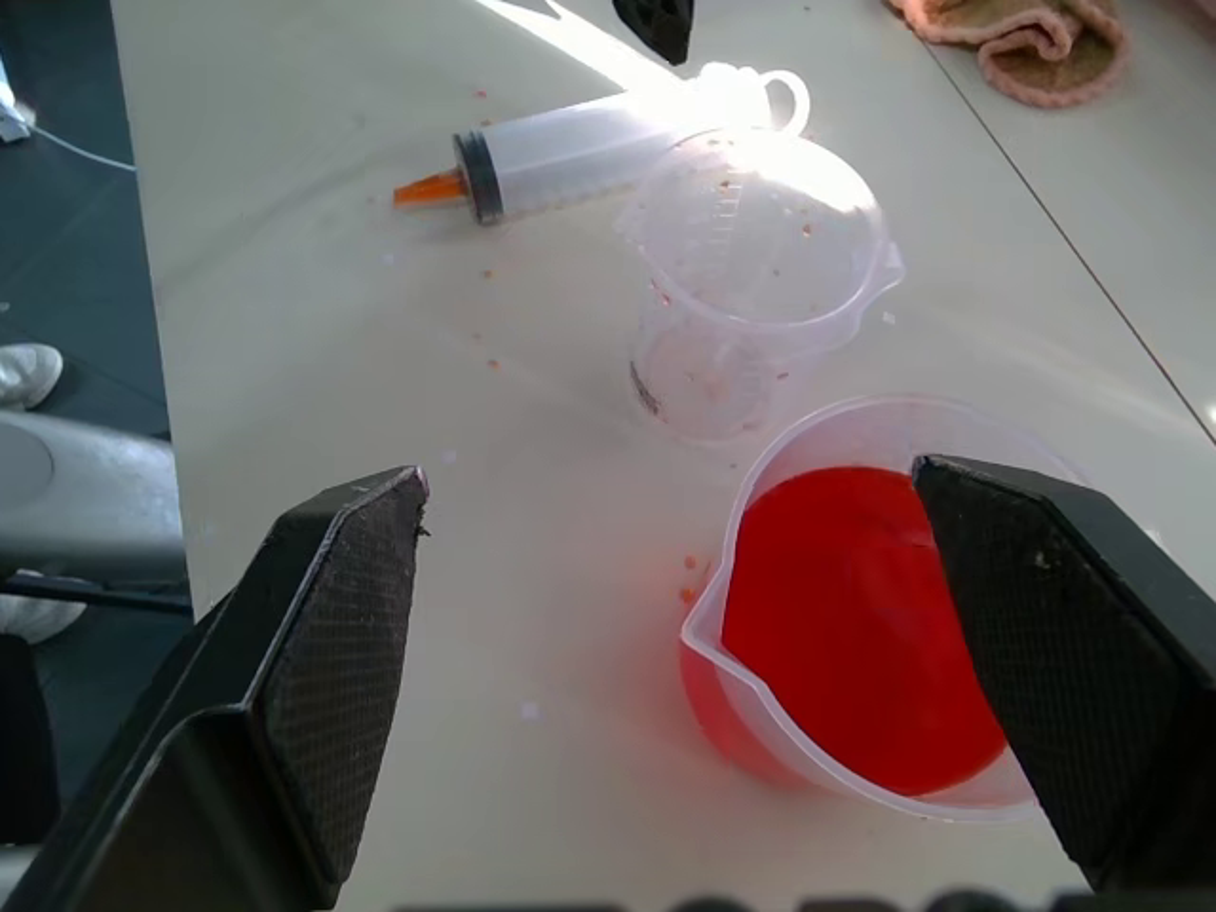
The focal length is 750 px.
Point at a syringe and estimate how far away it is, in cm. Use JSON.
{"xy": [584, 151], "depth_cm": 33.8}
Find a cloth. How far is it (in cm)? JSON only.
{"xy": [1049, 52], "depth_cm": 37.5}
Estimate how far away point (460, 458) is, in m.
0.29
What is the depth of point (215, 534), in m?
0.27
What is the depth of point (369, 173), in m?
0.35
